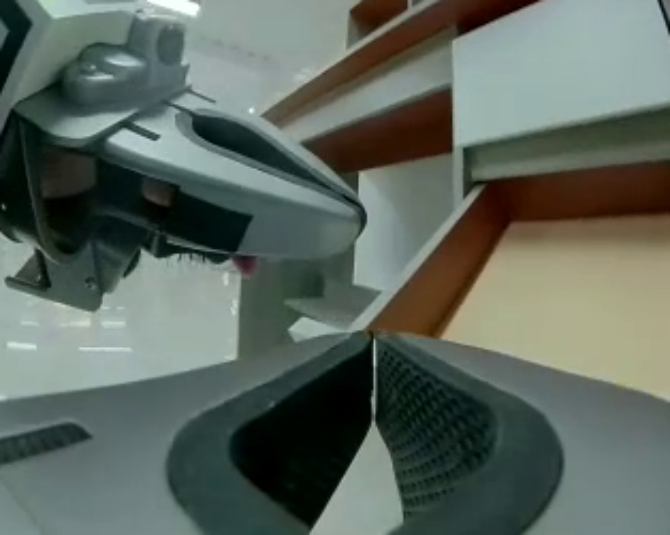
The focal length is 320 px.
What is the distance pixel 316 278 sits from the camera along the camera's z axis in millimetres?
934

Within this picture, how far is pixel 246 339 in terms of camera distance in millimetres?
856

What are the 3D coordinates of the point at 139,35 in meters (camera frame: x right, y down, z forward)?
(-0.087, -0.091, 0.103)

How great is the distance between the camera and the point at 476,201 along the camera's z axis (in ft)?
0.885

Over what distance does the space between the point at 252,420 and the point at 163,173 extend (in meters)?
0.078

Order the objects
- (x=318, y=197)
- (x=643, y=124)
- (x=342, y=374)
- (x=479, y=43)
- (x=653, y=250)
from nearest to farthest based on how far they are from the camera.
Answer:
(x=342, y=374), (x=318, y=197), (x=643, y=124), (x=653, y=250), (x=479, y=43)

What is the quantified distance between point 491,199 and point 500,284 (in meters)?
0.085

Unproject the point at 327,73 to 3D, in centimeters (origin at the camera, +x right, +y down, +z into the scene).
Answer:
(-1.8, -30.0, 44.2)

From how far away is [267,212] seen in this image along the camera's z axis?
0.370 feet

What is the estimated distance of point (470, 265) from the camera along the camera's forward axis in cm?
27.7

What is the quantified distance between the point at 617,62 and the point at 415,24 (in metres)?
0.232

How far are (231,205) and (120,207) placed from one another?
1.70 inches

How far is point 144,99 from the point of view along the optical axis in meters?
0.112

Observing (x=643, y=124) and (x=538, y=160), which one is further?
(x=538, y=160)

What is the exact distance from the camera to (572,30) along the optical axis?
16.4cm

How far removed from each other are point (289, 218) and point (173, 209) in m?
0.041

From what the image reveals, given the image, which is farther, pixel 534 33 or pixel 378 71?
pixel 378 71

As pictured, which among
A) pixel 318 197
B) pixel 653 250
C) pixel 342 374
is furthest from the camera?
pixel 653 250

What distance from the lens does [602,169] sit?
0.681 ft

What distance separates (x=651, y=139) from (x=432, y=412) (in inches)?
9.57

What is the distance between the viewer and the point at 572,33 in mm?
165

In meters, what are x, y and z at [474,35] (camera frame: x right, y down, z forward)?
(0.137, -0.225, 0.241)

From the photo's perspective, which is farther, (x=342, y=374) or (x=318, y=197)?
(x=318, y=197)
